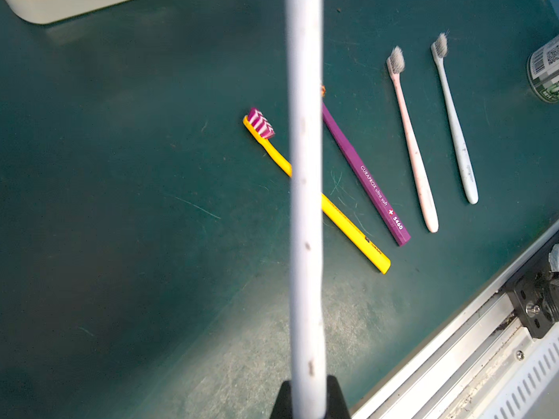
From where the picture was taken, the white toothbrush at column 304, row 180 is about 6 centimetres away.
The camera depth at pixel column 543, row 320 is 26 centimetres.
In camera coordinates, pixel column 530, row 401 has a depth of 24 centimetres.
Seen from the camera, pixel column 283, row 324 lies at a depth of 21 centimetres.
The real-world distance between pixel column 530, row 401 and pixel column 346, row 85 is approximately 37 centimetres.
